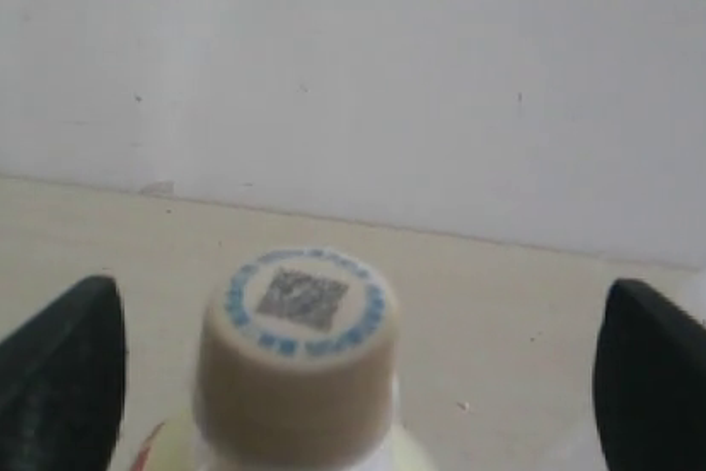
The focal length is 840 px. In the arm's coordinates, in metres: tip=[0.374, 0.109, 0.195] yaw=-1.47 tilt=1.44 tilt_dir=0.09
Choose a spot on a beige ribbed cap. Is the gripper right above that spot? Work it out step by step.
Beige ribbed cap: at (299, 354)
Spot straight below the gripper: (368, 340)
Error right in the picture ≈ -0.010 m
Error up in the picture ≈ -0.004 m
Picture right, in the arm's axes = (cos(yaw), sin(yaw)) = (cos(-1.47), sin(-1.47)) = (0.101, -0.995)
Picture up, in the arm's axes = (-sin(yaw), cos(yaw)) = (0.995, 0.101)
Move = error right · picture right + error up · picture up = -0.010 · (0.101, -0.995) + (-0.004) · (0.995, 0.101) = (-0.005, 0.010) m
Target = tip + move = (0.374, 0.109) + (-0.005, 0.010) = (0.369, 0.119) m
Distance to move = √((-0.005)² + 0.010²) = 0.011 m
Lined up (within 0.02 m)? 0.011 < 0.02, so yes
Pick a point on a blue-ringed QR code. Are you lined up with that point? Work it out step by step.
Blue-ringed QR code: at (299, 297)
Spot straight below the gripper: (368, 340)
Error right in the picture ≈ -0.011 m
Error up in the picture ≈ 0.007 m
Picture right, in the arm's axes = (cos(yaw), sin(yaw)) = (cos(-1.47), sin(-1.47)) = (0.101, -0.995)
Picture up, in the arm's axes = (-sin(yaw), cos(yaw)) = (0.995, 0.101)
Move = error right · picture right + error up · picture up = -0.011 · (0.101, -0.995) + 0.007 · (0.995, 0.101) = (0.006, 0.012) m
Target = tip + move = (0.374, 0.109) + (0.006, 0.012) = (0.380, 0.121) m
Distance to move = √(0.006² + 0.012²) = 0.013 m
Lined up (within 0.02 m)? 0.013 < 0.02, so yes
